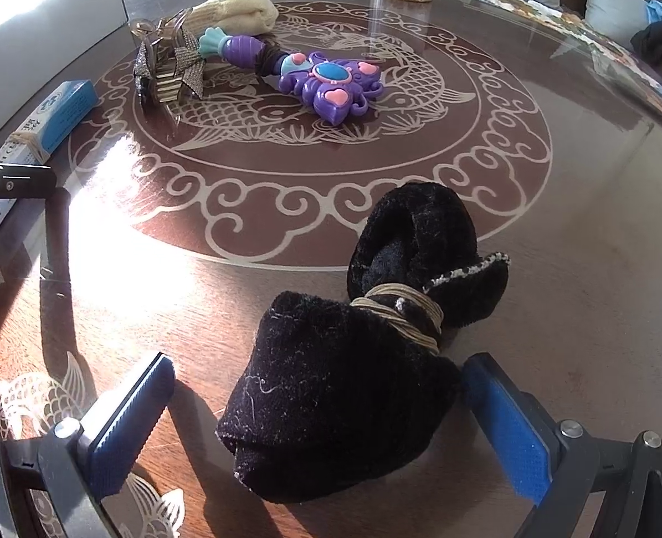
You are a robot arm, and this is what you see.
farther from viewpoint the glossy brown table seen at (587, 230) vs the spot at (430, 20):
spot at (430, 20)
the spot at (550, 299) z distance from camera (centimeters):
12.9
the spot at (99, 118) depth value (centimeters):
18.3
nearest to cam (the spot at (492, 277)|the spot at (346, 4)):
spot at (492, 277)
straight-line distance the glossy brown table seen at (587, 230) to the spot at (346, 4) (centimeters):
32.5
spatial distance the spot at (115, 190) to the spot at (550, 299) (centimeters):
21.9
Euclidean the spot at (430, 20)–the spot at (99, 118) (centimeters):
32.6
depth of the spot at (115, 190) (centimeters):
15.0
